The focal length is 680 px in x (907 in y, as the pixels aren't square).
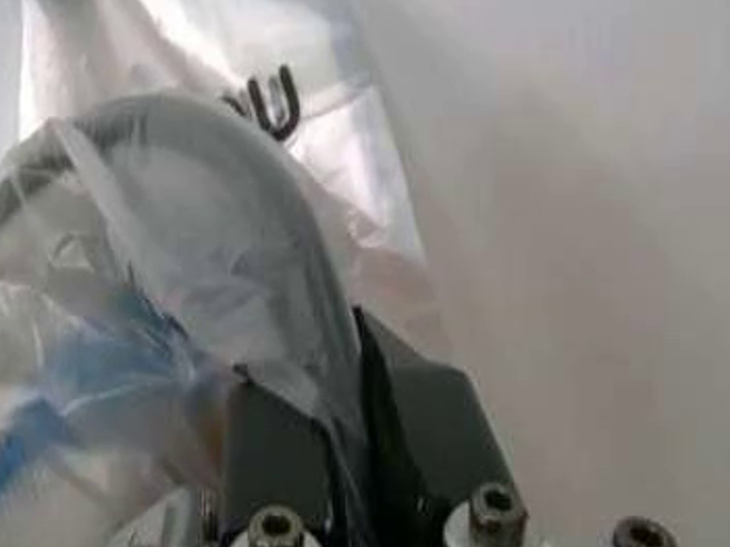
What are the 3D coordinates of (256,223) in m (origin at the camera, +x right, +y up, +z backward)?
(-0.021, 0.007, -0.128)

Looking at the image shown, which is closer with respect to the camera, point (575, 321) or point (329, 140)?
point (329, 140)

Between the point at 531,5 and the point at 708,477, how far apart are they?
0.270 metres

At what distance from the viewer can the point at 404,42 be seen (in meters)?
0.416

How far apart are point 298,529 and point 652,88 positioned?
0.399m

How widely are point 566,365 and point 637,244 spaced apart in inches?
2.77

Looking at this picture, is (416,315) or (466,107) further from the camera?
(466,107)

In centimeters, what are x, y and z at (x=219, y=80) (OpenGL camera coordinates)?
(-8.0, 7.8, -36.6)

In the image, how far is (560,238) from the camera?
0.447 metres

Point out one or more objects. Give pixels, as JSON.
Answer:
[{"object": "garbage bag", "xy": [127, 362]}]

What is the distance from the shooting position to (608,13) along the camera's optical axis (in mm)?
420

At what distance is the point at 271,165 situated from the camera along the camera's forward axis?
0.436ft

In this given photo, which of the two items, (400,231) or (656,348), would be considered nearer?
(400,231)

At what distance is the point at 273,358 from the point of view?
4.59 inches

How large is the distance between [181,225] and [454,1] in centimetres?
31.5

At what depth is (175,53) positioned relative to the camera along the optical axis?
14.82 inches

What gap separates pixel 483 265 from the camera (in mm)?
449

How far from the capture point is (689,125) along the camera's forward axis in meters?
0.437
